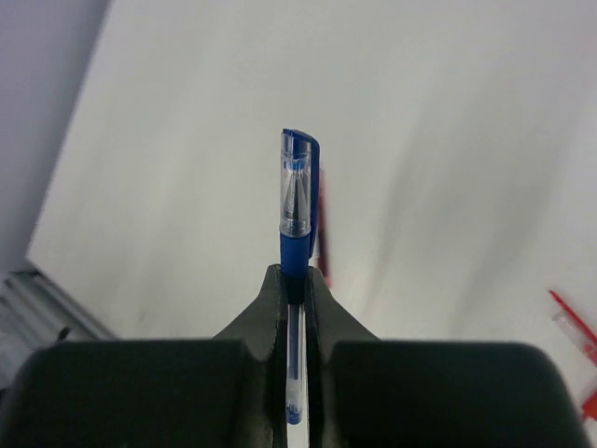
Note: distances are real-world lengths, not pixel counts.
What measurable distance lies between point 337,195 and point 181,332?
0.737 ft

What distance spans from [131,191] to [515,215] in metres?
0.41

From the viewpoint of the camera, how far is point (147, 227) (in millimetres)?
431

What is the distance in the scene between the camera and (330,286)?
0.32 meters

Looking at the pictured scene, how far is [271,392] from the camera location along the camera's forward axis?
2.08 inches

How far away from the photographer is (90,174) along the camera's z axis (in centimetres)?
49.1

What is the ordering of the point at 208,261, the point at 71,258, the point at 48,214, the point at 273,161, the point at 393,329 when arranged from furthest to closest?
1. the point at 48,214
2. the point at 71,258
3. the point at 208,261
4. the point at 273,161
5. the point at 393,329

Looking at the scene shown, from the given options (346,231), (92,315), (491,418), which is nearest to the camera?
(491,418)

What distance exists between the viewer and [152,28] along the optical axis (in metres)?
0.46

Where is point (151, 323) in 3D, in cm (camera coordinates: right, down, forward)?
(-17.1, 10.8, 41.3)

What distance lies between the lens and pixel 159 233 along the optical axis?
420 mm

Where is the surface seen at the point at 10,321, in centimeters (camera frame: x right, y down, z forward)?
(-44.4, 14.2, 54.9)

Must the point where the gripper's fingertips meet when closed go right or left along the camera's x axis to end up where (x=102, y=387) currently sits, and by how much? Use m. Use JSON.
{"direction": "left", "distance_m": 0.016}

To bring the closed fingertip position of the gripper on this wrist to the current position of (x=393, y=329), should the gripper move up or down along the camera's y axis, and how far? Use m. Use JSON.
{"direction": "down", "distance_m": 0.062}

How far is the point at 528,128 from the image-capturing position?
0.26m

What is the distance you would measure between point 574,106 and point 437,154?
9.3 centimetres

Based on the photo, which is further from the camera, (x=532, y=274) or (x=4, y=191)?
(x=4, y=191)

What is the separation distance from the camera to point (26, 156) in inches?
21.73

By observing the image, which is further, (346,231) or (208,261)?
(208,261)

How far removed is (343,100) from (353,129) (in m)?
0.03

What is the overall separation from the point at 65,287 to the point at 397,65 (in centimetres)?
49.6

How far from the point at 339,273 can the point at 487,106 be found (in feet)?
0.57

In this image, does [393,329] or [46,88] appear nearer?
[393,329]

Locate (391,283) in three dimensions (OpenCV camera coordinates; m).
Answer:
(0.072, 0.045, 0.295)

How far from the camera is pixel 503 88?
0.27 m

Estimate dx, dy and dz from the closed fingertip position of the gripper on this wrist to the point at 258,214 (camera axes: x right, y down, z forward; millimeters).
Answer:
(-41, -33, 210)

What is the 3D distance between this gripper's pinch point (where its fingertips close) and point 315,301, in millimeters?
46
